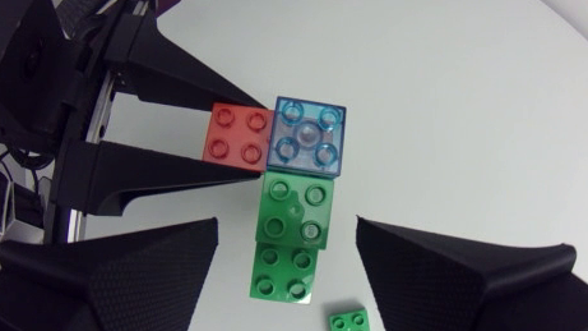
In this picture, how far from the camera is the small green brick @ <350, 327>, in centimetres? No need to be exact.
Answer: About 21 centimetres
How far does the camera sit from pixel <117, 60>, in centimetres? No need to be exact.
Answer: About 11 centimetres
Which of the two, pixel <439, 317> or pixel <125, 73>, is further from the camera?
Answer: Pixel <125, 73>
Who is nearer to the camera, pixel <347, 61> or pixel <262, 263>?
Answer: Pixel <262, 263>
Which is nearer to the camera, would you say: pixel <333, 7> or pixel <286, 200>?
Answer: Pixel <286, 200>
